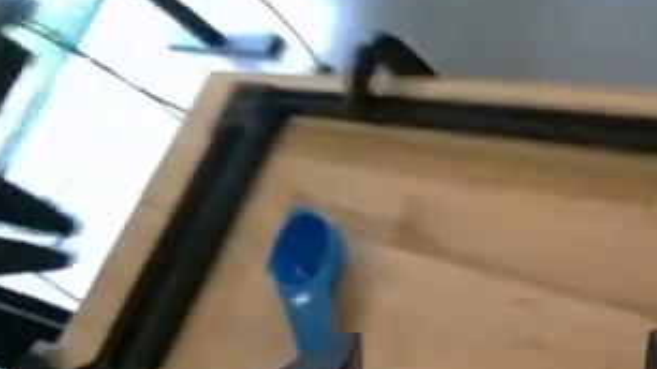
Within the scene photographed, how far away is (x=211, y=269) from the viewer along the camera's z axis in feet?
2.111

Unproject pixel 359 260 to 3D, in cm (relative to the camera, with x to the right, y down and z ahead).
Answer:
(2.5, 5.7, 52.3)

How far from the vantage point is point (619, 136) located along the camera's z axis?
41.0 centimetres

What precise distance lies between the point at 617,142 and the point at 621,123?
0.040 ft

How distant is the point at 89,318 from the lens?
2.418ft

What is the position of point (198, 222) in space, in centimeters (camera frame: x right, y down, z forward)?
(-11.4, 3.5, 66.0)

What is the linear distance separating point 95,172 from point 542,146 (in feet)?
6.912

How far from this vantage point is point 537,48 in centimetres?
163.1

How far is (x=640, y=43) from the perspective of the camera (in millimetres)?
1436

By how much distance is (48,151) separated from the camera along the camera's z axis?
2372 mm

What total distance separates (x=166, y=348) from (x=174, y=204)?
140mm

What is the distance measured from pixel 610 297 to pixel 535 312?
48 millimetres

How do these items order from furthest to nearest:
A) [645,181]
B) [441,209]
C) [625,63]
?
[625,63] → [441,209] → [645,181]

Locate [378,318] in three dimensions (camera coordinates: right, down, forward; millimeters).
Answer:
(36, 94, 484)

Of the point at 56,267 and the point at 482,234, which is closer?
the point at 56,267

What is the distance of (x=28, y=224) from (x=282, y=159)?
13.95 inches

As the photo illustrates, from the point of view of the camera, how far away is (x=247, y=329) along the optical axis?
572 mm

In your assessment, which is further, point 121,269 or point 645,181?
point 121,269

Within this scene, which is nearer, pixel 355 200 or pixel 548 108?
pixel 548 108

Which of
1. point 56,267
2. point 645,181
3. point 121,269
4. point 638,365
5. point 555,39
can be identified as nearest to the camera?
point 56,267

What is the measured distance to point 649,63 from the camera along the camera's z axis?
1.400 meters

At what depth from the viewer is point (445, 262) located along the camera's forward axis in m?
0.467

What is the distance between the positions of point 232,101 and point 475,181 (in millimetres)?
309
